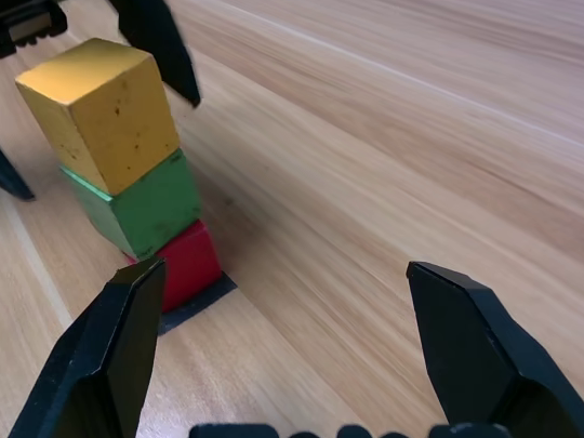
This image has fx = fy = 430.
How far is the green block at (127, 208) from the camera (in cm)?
19.6
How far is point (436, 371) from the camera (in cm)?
11.0
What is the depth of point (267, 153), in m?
0.291
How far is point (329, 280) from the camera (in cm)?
21.5
